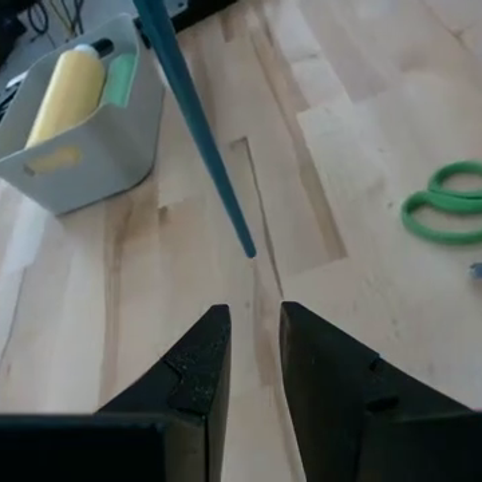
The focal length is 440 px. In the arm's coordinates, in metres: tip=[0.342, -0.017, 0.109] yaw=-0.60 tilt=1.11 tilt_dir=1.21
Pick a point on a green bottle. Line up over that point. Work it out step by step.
Green bottle: pixel (121, 78)
Spot straight below the gripper: (356, 451)
Gap right in the picture: about -0.149 m
Gap up in the picture: about 0.355 m
Picture right, in the arm's axes = (cos(yaw), sin(yaw)) = (cos(-0.60), sin(-0.60)) = (0.825, -0.565)
Picture up, in the arm's axes = (-sin(yaw), cos(yaw)) = (0.565, 0.825)
Move = gap right * picture right + gap up * picture up = -0.149 * (0.825, -0.565) + 0.355 * (0.565, 0.825) = (0.078, 0.377) m
Goal = tip + move = (0.342, -0.017) + (0.078, 0.377) = (0.420, 0.360) m
Length of the move = sqrt(0.078^2 + 0.377^2) = 0.385 m
Lined up before moving (within 0.02 m)? 0.385 >= 0.02, so no
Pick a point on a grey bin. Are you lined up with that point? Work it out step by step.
Grey bin: pixel (83, 153)
Spot straight below the gripper: (356, 451)
Gap right in the picture: about -0.163 m
Gap up in the picture: about 0.236 m
Picture right, in the arm's axes = (cos(yaw), sin(yaw)) = (cos(-0.60), sin(-0.60)) = (0.825, -0.565)
Picture up, in the arm's axes = (-sin(yaw), cos(yaw)) = (0.565, 0.825)
Move = gap right * picture right + gap up * picture up = -0.163 * (0.825, -0.565) + 0.236 * (0.565, 0.825) = (-0.001, 0.287) m
Goal = tip + move = (0.342, -0.017) + (-0.001, 0.287) = (0.341, 0.270) m
Length of the move = sqrt((-0.001)^2 + 0.287^2) = 0.287 m
Lined up (within 0.02 m)? 0.287 >= 0.02, so no
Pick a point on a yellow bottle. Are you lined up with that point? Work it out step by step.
Yellow bottle: pixel (67, 93)
Spot straight below the gripper: (356, 451)
Gap right in the picture: about -0.184 m
Gap up in the picture: about 0.314 m
Picture right, in the arm's axes = (cos(yaw), sin(yaw)) = (cos(-0.60), sin(-0.60)) = (0.825, -0.565)
Picture up, in the arm's axes = (-sin(yaw), cos(yaw)) = (0.565, 0.825)
Move = gap right * picture right + gap up * picture up = -0.184 * (0.825, -0.565) + 0.314 * (0.565, 0.825) = (0.026, 0.363) m
Goal = tip + move = (0.342, -0.017) + (0.026, 0.363) = (0.368, 0.346) m
Length of the move = sqrt(0.026^2 + 0.363^2) = 0.364 m
Lined up (within 0.02 m)? 0.364 >= 0.02, so no
